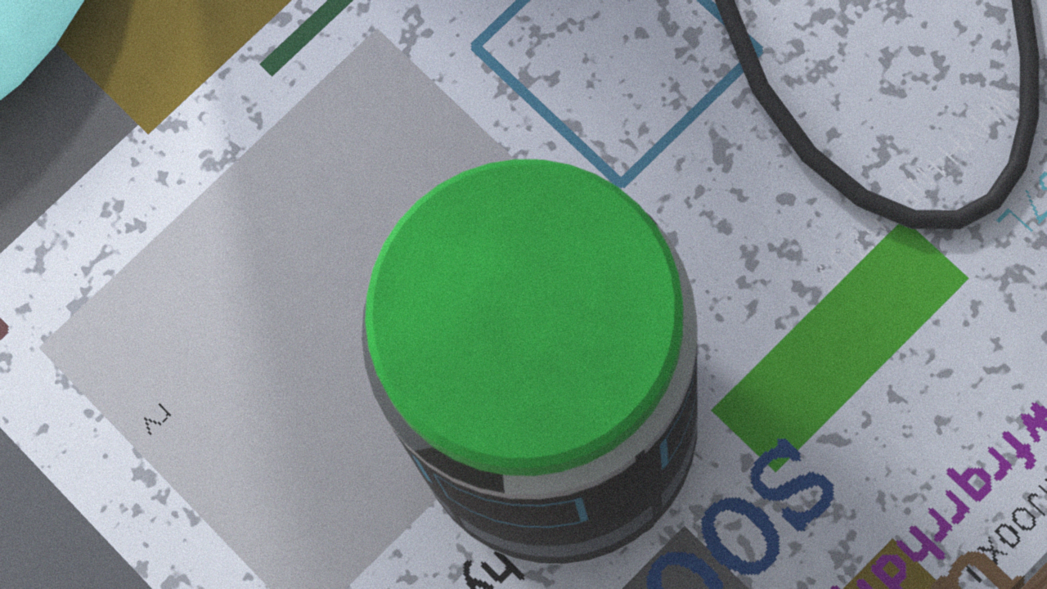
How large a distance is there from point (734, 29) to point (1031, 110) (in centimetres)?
9.3

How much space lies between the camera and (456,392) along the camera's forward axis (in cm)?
57.6

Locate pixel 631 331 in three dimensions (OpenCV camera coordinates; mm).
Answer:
(26, 9, 576)

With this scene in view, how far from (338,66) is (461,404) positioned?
20.9 cm

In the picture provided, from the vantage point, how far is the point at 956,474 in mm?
710

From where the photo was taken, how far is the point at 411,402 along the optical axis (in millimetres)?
576

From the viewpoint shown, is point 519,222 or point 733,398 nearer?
point 519,222

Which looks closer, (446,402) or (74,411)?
(446,402)

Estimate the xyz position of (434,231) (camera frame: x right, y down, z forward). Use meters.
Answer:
(-0.021, -0.015, 0.586)

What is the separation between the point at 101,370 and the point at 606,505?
0.19 metres

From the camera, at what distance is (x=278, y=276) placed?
2.427ft

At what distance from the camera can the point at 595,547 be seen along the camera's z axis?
2.248 feet

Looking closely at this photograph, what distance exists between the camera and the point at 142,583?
71.9 cm

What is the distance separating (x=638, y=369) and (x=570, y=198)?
45 mm

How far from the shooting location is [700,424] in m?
0.72

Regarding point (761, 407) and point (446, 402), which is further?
point (761, 407)

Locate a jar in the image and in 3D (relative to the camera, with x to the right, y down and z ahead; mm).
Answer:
(536,358), at (3, 15, 576)

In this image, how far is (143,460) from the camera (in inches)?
28.68
